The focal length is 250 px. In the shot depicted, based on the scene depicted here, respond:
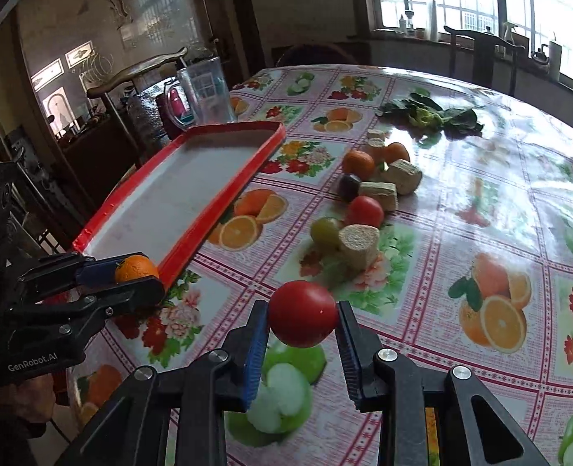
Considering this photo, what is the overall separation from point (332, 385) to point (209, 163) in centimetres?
33.6

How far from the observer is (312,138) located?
36.1cm

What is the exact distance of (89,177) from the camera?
0.97 metres

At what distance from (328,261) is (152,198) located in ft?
0.91

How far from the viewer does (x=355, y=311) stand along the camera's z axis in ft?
0.55

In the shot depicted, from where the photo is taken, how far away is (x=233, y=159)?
35.4 centimetres

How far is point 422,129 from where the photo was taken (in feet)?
1.07

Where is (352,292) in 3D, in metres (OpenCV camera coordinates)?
(0.049, 0.044, 0.179)

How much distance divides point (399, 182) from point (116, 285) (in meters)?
0.25

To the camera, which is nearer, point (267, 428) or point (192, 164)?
point (267, 428)

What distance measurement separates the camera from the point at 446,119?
0.31 m

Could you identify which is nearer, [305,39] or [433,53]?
[433,53]

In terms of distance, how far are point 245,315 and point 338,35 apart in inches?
72.03

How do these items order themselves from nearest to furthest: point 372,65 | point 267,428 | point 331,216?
point 267,428 → point 331,216 → point 372,65

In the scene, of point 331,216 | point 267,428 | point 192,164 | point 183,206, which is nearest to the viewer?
point 267,428

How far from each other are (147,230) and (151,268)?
0.533ft

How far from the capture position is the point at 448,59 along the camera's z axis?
0.97 meters

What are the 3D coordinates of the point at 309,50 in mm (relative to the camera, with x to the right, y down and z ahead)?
(143, -1315, 1485)

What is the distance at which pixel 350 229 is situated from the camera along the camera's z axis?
18.3cm

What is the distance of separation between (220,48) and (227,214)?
1.65 m

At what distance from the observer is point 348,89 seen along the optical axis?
1.429 ft

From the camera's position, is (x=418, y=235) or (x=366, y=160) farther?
(x=366, y=160)

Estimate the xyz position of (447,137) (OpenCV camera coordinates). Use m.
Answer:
(0.237, -0.145, 0.303)
